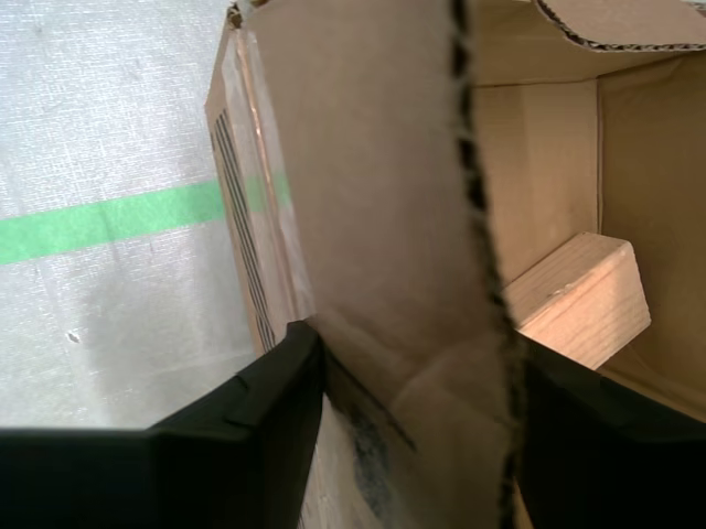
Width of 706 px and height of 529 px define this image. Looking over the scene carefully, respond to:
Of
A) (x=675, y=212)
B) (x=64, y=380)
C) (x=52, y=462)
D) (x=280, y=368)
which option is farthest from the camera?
(x=675, y=212)

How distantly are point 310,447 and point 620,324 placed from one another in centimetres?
22.5

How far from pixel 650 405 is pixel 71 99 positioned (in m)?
0.231

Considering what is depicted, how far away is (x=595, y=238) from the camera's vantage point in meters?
0.264

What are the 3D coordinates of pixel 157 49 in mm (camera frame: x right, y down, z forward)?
(-95, -102, 198)

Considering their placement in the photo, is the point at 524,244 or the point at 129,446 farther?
the point at 524,244

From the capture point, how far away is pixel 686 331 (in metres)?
0.247

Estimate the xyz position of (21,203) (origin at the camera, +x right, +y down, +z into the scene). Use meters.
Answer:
(-0.145, -0.028, 0.183)

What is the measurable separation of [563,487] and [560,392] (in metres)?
0.016

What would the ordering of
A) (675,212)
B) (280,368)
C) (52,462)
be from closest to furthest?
(52,462) < (280,368) < (675,212)

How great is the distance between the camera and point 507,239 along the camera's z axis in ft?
0.872

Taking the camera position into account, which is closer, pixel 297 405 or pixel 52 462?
pixel 52 462

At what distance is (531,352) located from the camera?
0.085m

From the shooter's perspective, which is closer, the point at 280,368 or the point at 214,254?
the point at 280,368

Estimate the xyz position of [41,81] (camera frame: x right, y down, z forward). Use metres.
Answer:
(-0.137, -0.080, 0.184)

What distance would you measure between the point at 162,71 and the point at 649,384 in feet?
1.068

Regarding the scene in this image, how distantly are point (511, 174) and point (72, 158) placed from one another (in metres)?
0.229

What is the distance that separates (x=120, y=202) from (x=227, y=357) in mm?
89

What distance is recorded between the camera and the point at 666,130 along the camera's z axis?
0.236 metres

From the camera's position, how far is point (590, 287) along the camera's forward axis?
0.237 m

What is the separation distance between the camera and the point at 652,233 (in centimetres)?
25.5

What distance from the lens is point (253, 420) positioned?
6.0 centimetres

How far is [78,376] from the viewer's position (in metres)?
0.194
